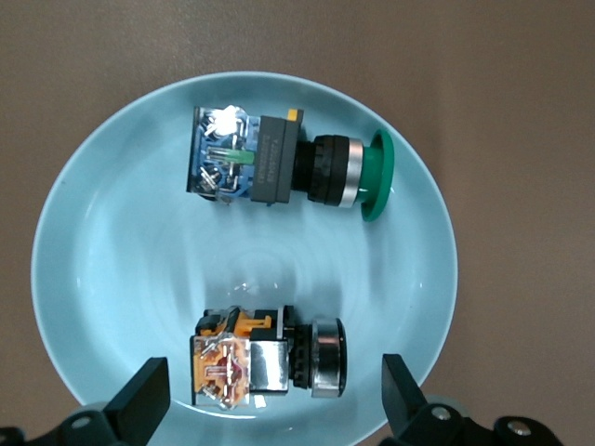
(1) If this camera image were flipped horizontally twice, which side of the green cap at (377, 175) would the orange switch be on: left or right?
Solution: left
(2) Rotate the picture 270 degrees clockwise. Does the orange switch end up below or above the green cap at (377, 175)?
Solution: below
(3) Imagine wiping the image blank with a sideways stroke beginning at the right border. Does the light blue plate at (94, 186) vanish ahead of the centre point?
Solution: no
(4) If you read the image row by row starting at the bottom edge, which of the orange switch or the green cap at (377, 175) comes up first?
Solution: the orange switch
